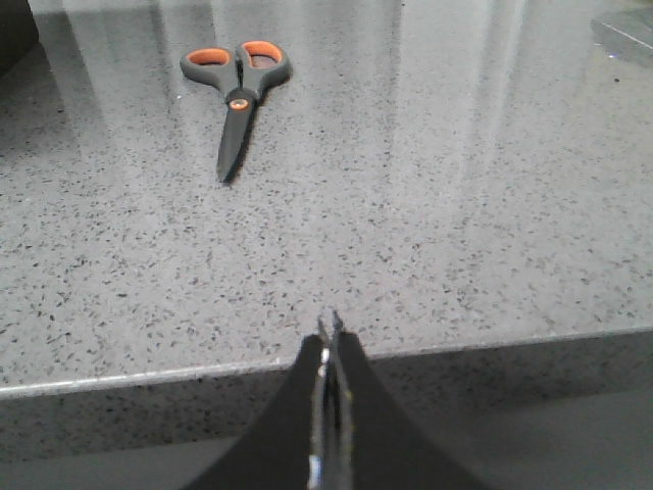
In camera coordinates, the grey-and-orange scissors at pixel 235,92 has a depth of 32.2cm.
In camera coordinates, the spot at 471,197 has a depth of 24.0cm.
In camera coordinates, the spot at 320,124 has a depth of 30.6cm.
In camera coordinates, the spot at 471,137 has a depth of 28.9cm.
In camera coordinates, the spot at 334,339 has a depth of 11.1cm.
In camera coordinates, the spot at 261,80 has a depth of 33.8cm.
